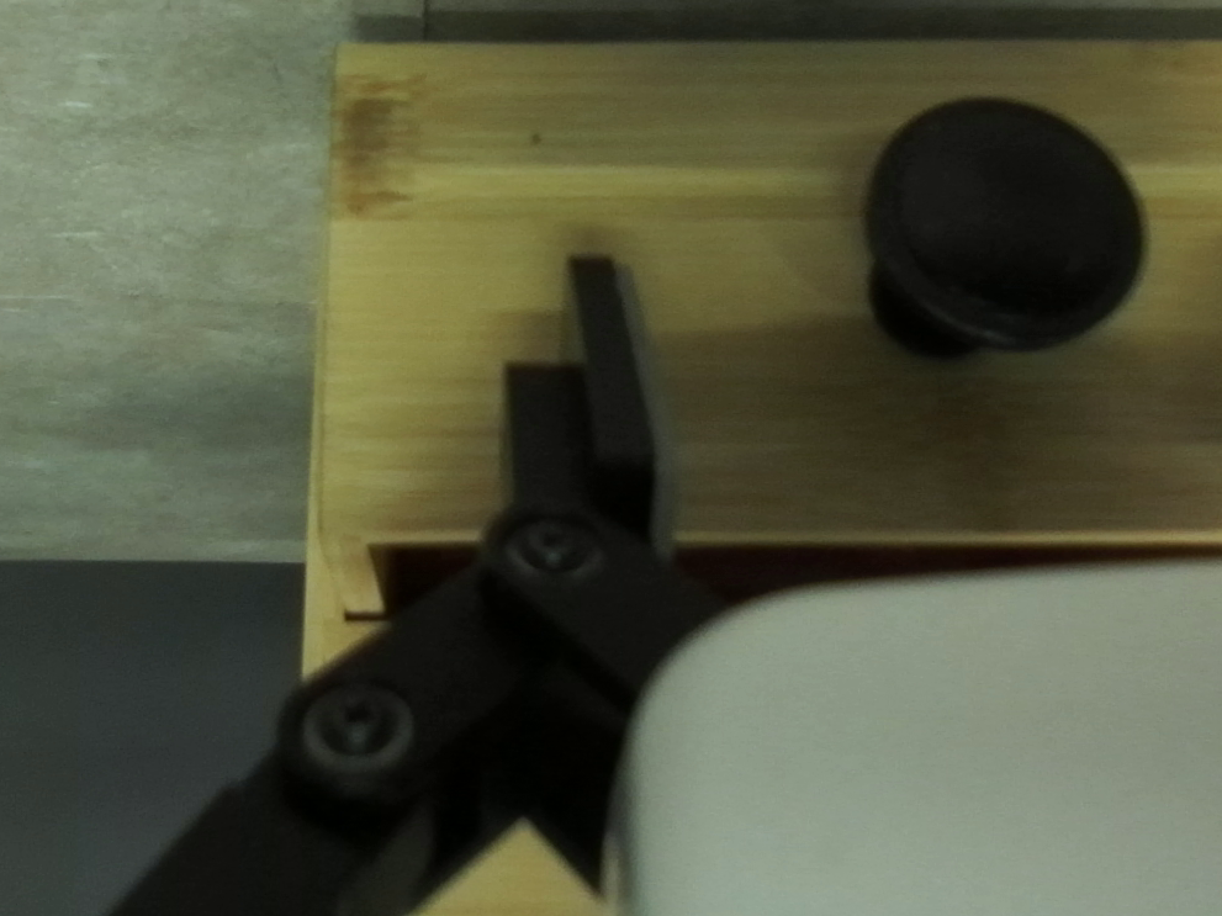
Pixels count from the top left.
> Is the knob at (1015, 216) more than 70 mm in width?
no
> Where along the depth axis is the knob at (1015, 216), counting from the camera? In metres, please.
0.159
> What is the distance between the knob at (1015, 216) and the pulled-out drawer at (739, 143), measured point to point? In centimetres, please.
3.6
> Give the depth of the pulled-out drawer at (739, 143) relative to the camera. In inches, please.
6.9
